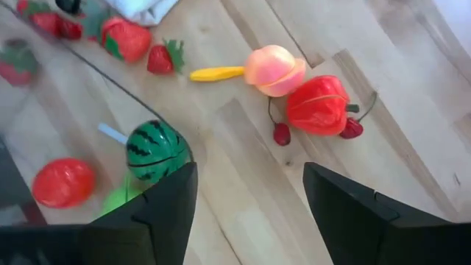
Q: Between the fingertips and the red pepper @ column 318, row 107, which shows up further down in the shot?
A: The fingertips.
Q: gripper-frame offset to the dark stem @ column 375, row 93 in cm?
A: Right: 14.3 cm, then up: 0.3 cm, then forward: 16.3 cm.
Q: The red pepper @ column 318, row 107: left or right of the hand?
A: Right.
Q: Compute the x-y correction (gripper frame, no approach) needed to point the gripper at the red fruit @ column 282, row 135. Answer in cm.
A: Right: 3.9 cm, then down: 3.8 cm.
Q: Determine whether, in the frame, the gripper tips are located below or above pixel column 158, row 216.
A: Above.
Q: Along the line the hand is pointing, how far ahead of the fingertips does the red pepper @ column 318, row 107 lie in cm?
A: 11.6 cm.
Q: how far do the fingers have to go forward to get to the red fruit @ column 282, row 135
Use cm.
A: 13.9 cm.
